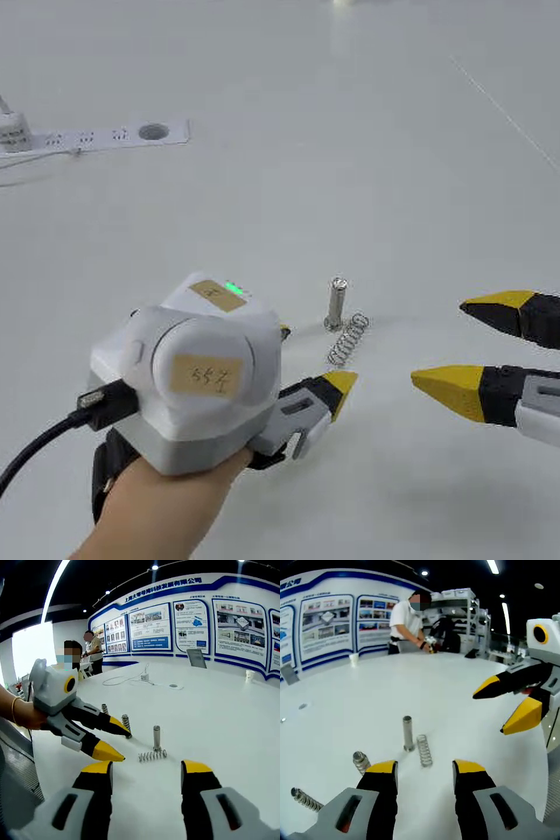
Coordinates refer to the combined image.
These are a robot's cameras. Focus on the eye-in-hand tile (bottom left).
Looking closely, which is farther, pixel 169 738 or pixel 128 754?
pixel 169 738

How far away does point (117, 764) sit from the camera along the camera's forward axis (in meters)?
0.203

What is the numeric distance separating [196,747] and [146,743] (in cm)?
10.8

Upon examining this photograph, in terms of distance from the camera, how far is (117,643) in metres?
3.295

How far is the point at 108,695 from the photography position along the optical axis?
20.83 inches

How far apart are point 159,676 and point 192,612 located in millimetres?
1858

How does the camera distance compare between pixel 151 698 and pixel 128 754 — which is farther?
pixel 151 698

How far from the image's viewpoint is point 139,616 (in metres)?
2.417

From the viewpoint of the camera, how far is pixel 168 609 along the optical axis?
190.0cm

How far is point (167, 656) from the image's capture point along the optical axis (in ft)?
7.873

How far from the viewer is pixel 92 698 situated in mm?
509

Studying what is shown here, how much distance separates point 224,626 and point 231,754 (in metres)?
2.126

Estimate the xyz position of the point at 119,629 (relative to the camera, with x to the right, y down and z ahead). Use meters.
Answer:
(-0.586, -1.967, 3.007)

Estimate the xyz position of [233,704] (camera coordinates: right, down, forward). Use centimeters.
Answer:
(34.3, 1.3, 35.6)

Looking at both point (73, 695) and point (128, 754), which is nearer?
point (73, 695)

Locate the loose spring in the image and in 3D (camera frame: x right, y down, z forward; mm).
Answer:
[151,755], at (22, 106, 217)

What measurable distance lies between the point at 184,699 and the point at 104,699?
31.4cm

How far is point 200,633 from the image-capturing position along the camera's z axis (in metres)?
1.728
